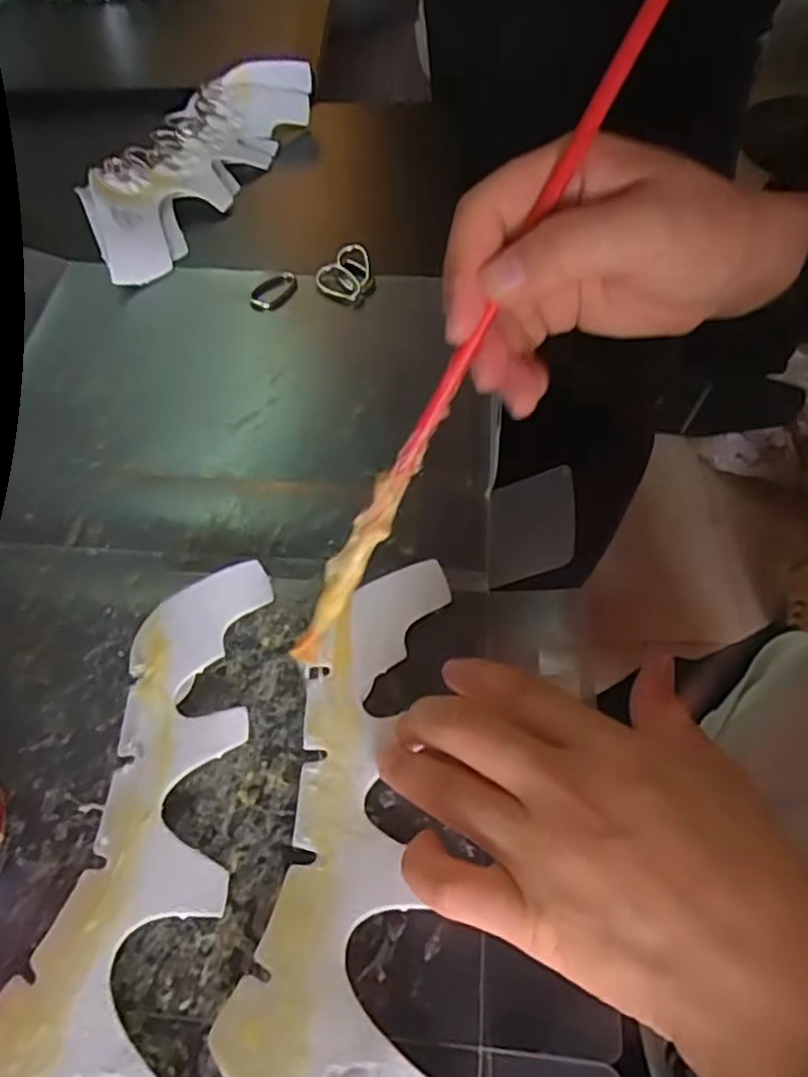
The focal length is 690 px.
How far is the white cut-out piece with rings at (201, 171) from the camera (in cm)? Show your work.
Edges: (93, 237), (312, 73)
Actual size ≈ 18.7 cm
Size in the image = √((312 - 93)² + (237 - 73)²) = 274 px
Depth = focal length × actual size / size in the image = 690 × 18.7 / 274 = 47.1 cm
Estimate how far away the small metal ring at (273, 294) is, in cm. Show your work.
Edges: (250, 306), (297, 278)
Actual size ≈ 3.3 cm
Size in the image = √((297 - 250)² + (306 - 278)²) = 55 px
Depth = focal length × actual size / size in the image = 690 × 3.3 / 55 = 41.4 cm
